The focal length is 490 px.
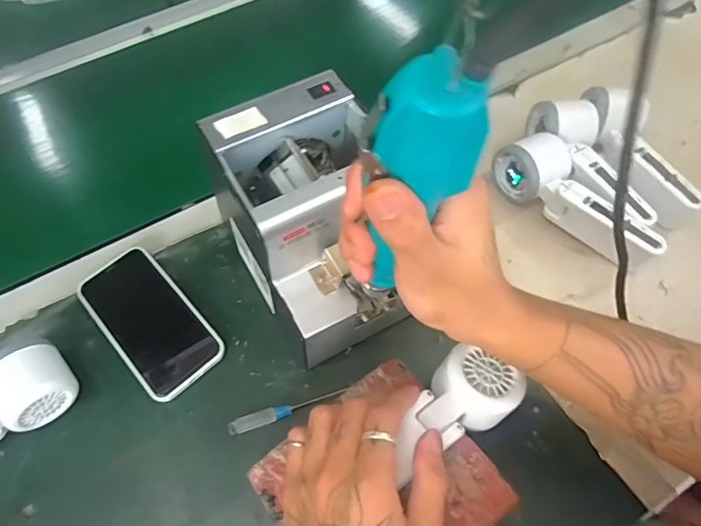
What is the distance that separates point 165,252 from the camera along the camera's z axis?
1.537 feet

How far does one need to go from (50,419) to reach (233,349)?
15.6 centimetres

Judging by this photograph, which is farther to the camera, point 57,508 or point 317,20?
point 317,20

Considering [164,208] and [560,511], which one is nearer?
[560,511]

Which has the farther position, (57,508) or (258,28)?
(258,28)

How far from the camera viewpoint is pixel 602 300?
0.463m

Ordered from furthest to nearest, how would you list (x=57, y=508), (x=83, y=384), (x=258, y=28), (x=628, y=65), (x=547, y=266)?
(x=258, y=28)
(x=628, y=65)
(x=547, y=266)
(x=83, y=384)
(x=57, y=508)

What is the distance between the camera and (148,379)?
1.327 feet

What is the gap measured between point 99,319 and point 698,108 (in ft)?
2.238

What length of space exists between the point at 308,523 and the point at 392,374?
129mm

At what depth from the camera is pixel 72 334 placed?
428 millimetres

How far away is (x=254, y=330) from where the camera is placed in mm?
444

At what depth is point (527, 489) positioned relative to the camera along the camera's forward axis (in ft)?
1.274

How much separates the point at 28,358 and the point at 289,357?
0.211 m

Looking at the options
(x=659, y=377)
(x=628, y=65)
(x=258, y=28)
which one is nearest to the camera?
(x=659, y=377)

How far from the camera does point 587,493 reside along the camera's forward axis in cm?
39.1

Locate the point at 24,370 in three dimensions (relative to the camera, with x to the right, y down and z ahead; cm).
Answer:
(-25.5, 8.4, 36.1)

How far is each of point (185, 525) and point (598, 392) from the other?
0.302 meters

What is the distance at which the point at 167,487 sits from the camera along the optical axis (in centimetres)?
36.9

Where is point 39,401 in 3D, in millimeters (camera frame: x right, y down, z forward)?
(-245, 109, 364)

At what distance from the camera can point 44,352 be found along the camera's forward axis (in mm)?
379

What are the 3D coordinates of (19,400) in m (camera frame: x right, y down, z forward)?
(-0.257, 0.106, 0.357)

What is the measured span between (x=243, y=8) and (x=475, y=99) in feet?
2.020
